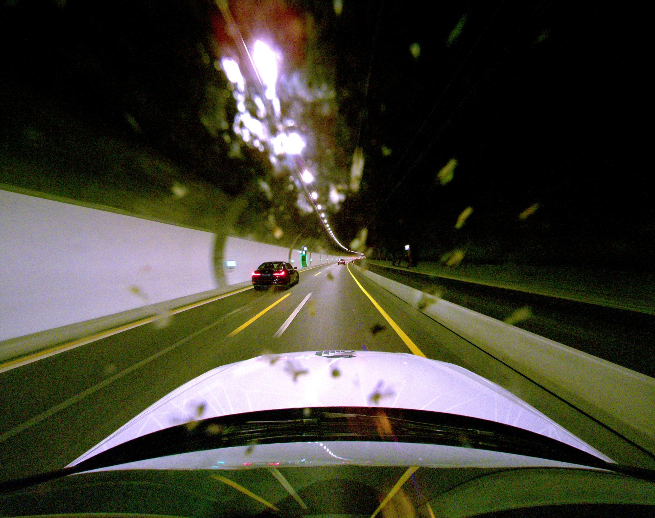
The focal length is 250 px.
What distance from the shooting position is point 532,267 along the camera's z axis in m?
12.3

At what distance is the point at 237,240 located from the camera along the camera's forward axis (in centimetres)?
1639

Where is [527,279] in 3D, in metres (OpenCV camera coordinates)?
(9.95, 1.09, 12.46)

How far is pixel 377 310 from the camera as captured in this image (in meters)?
7.24

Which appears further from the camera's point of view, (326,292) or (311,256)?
(311,256)

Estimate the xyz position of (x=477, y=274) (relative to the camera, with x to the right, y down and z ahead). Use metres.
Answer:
(10.06, 1.18, 16.96)

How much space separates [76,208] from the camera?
20.8ft

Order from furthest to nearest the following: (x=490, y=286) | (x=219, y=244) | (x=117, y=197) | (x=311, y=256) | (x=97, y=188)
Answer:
1. (x=311, y=256)
2. (x=219, y=244)
3. (x=490, y=286)
4. (x=117, y=197)
5. (x=97, y=188)

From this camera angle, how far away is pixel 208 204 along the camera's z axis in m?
11.7

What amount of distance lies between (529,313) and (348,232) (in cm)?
5703

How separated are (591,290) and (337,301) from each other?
962cm

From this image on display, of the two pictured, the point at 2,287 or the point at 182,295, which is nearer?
the point at 2,287

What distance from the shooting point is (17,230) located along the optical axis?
5277 mm

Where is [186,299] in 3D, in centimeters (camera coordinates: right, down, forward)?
(-569, 160, 957)

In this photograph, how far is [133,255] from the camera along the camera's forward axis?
8.34 m

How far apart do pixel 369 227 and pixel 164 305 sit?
133 ft

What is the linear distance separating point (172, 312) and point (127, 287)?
2.31 metres

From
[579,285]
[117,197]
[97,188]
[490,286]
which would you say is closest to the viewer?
[97,188]

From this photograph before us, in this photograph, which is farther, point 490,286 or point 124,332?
point 490,286

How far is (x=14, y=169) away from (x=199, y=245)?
7315mm

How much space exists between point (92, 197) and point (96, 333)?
3.88 meters

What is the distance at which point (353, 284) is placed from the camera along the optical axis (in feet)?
48.3

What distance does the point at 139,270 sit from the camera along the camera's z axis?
858 centimetres
